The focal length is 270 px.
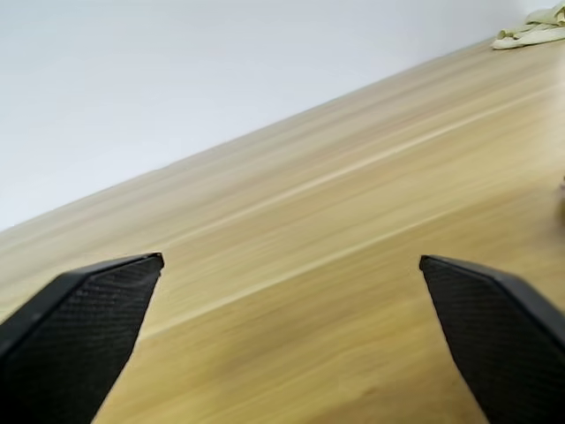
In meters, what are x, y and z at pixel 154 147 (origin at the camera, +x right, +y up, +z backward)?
(-0.289, 0.185, -0.584)

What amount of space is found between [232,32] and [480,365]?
2.100 ft

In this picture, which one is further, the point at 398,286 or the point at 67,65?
the point at 67,65

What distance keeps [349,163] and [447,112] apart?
0.147 metres

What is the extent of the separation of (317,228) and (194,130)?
49.0 centimetres

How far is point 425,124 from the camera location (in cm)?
31.8

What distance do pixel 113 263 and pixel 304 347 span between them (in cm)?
8.8

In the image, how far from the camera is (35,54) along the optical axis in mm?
474

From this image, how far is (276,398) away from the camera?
0.110m

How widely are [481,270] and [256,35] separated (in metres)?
0.625

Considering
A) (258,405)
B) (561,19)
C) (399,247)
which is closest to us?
(258,405)

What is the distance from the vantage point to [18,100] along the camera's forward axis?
1.633 ft

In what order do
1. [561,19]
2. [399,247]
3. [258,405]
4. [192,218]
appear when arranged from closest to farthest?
1. [258,405]
2. [399,247]
3. [192,218]
4. [561,19]

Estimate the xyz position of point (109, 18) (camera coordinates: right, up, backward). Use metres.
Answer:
(-0.318, 0.383, -0.475)

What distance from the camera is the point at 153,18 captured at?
1.598ft

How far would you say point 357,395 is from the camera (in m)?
0.104

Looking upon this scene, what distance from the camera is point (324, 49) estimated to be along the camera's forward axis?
1.879ft

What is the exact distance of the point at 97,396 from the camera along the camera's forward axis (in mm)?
62

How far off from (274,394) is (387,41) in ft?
2.381

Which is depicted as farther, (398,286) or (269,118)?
(269,118)

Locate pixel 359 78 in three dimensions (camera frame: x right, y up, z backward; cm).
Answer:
(16.8, 35.5, -61.7)

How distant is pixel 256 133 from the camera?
584 mm

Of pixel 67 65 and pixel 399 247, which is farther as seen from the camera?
pixel 67 65
